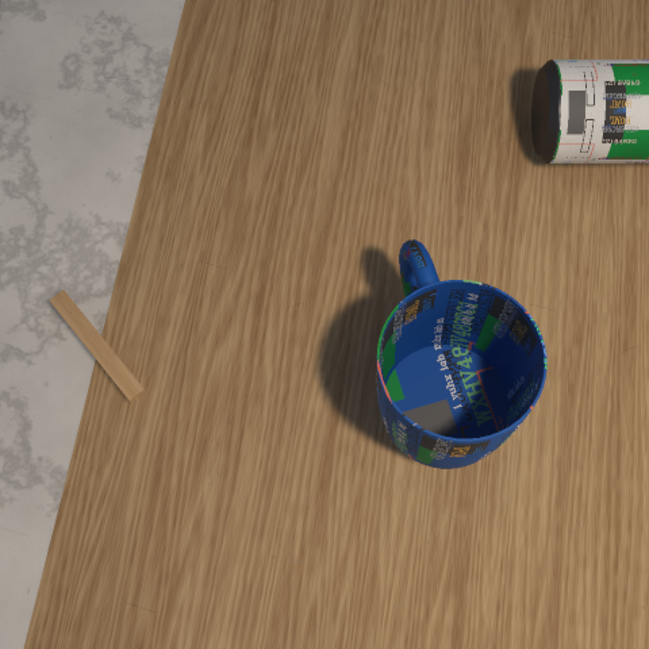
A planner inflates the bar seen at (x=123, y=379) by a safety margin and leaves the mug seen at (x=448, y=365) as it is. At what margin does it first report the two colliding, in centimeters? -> 11.4
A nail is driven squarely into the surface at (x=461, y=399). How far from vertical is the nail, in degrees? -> 0
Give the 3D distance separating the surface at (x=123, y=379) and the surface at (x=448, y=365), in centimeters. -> 15.9
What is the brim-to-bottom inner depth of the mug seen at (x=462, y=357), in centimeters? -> 7.1
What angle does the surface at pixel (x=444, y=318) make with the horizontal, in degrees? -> 87
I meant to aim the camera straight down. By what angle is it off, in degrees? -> 21
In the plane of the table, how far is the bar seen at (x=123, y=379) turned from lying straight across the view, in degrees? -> 50
